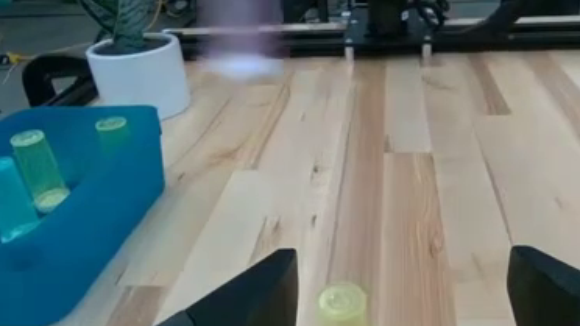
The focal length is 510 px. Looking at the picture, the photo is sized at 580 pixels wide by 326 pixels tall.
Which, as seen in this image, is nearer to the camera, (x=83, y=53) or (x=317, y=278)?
(x=317, y=278)

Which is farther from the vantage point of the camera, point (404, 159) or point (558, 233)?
point (404, 159)

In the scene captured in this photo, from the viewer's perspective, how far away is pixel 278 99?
23.98 inches

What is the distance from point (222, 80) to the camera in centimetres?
69.2

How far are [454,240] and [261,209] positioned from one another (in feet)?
0.494

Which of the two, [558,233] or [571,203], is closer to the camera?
[558,233]

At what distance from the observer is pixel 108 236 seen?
0.357 m

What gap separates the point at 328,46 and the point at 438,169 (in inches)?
14.34

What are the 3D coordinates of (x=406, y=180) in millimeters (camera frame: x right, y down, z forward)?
(98, 14, 418)

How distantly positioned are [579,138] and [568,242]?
0.569ft

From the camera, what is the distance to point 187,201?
0.426 m

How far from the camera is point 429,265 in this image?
0.319 meters

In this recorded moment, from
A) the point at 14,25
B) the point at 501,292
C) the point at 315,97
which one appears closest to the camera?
the point at 501,292

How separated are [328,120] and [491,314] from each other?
304 mm

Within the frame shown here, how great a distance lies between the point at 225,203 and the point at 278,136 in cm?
12.5

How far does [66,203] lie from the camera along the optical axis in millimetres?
309

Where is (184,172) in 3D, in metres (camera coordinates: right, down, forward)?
(-0.092, 0.009, 0.471)

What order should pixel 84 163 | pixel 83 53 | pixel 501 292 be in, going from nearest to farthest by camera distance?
pixel 501 292 → pixel 84 163 → pixel 83 53

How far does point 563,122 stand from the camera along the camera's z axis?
0.484 meters

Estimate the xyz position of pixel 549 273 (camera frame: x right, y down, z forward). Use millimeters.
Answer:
(45, 19, 82)

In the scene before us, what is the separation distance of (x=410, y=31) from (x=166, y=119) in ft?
1.148

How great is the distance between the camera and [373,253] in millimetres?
338

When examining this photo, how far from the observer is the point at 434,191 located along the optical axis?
399 millimetres
